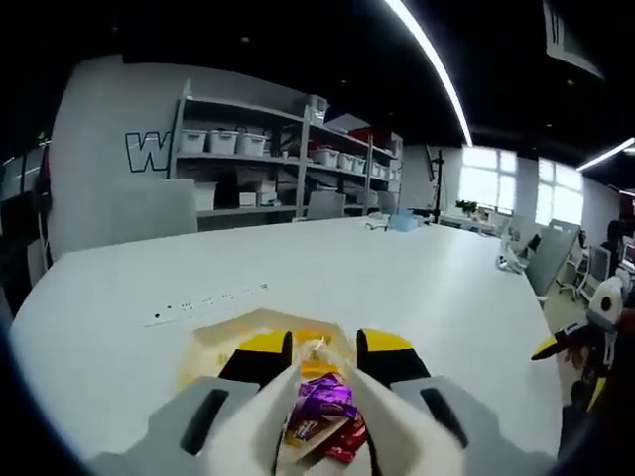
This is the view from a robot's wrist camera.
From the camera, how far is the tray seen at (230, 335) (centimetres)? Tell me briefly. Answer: Along the camera's viewing axis, the tray seen at (230, 335) is 23.8 cm out.
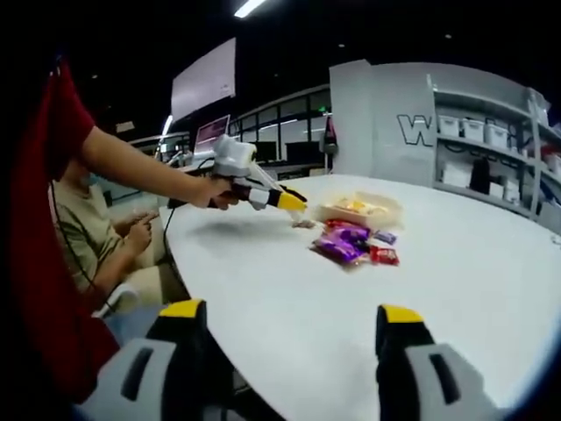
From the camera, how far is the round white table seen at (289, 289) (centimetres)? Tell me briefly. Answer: Along the camera's viewing axis, the round white table seen at (289, 289) is 18.8 cm out.
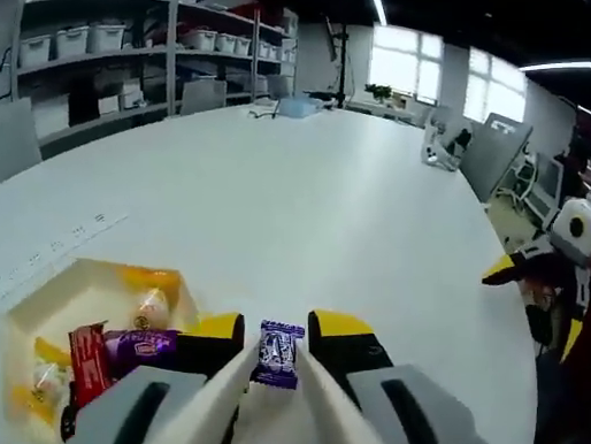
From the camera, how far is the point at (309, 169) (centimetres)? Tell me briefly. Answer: Along the camera's viewing axis, the point at (309, 169) is 48.8 cm out.
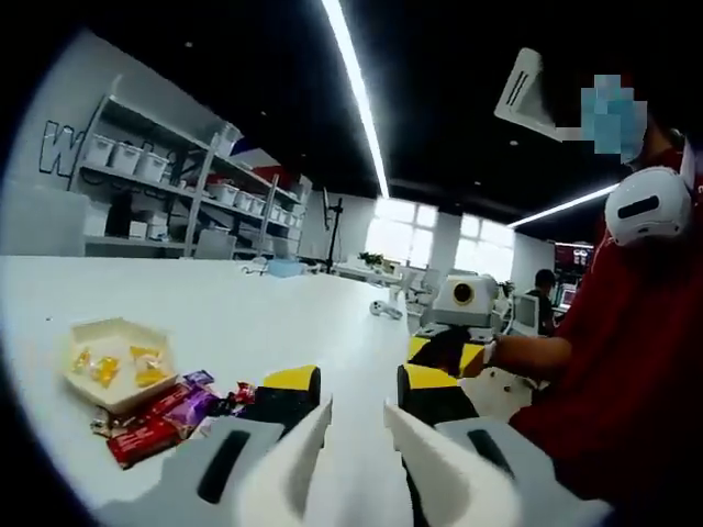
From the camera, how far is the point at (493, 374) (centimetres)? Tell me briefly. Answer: Along the camera's viewing axis, the point at (493, 374) is 195.9 cm out.
